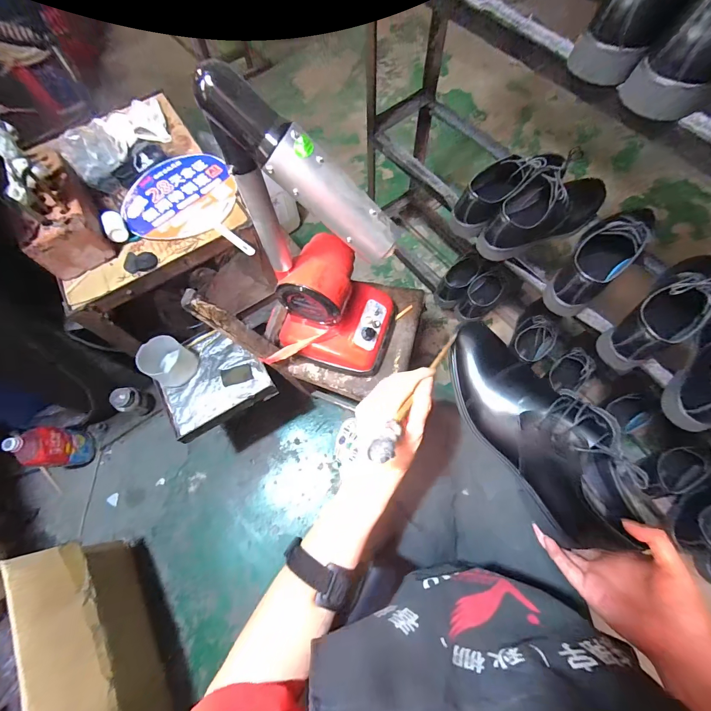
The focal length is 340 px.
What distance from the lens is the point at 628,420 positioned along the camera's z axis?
2.669 feet

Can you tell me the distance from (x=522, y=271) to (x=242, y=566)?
0.91 meters

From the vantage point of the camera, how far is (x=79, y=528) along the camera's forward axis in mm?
858

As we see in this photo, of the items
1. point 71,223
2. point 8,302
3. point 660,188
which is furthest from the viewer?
point 660,188

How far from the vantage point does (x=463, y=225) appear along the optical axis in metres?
0.65

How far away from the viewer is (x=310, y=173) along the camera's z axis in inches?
13.92

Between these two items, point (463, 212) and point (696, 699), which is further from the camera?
point (463, 212)

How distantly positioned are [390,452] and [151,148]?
2.576 ft

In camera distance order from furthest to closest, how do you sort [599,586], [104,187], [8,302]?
[8,302], [104,187], [599,586]

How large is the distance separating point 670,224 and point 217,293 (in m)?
1.55

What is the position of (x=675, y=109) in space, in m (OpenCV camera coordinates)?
(0.331, -0.254, 0.348)

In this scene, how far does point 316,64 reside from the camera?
145.8 centimetres

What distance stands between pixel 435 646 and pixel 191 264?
0.66 meters

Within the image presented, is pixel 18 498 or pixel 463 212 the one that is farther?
pixel 18 498

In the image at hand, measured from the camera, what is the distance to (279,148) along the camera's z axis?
0.34 metres

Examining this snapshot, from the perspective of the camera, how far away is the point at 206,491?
2.917 feet

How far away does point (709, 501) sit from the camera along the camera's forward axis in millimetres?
694

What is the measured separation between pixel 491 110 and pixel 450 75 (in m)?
0.26

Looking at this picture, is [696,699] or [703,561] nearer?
[696,699]

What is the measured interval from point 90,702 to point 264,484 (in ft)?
1.50

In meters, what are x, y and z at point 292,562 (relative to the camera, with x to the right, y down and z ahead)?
(-0.062, 0.204, 0.333)

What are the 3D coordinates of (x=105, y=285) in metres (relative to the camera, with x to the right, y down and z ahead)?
(-0.440, -0.123, 0.593)

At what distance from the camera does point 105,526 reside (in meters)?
0.87
